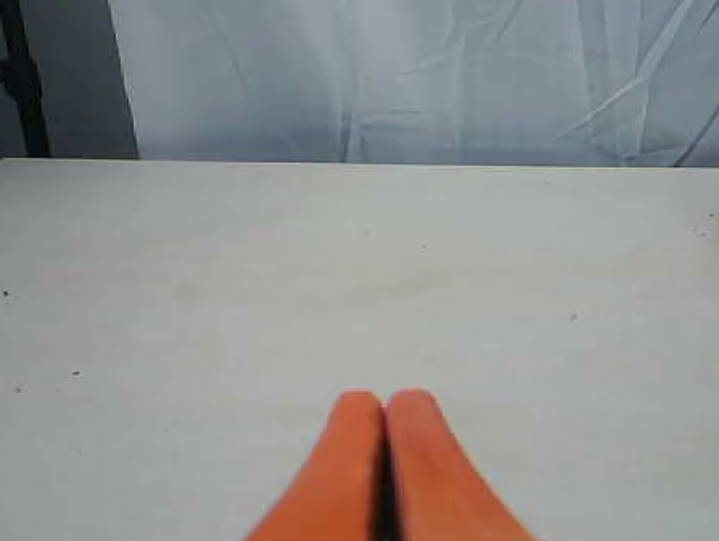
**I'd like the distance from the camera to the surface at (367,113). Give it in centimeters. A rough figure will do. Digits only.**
73

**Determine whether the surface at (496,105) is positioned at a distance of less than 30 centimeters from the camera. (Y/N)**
N

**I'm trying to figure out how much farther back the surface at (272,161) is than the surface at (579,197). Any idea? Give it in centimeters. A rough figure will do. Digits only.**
14

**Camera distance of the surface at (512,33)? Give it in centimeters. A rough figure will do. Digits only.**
68

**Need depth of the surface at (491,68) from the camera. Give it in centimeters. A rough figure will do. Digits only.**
70

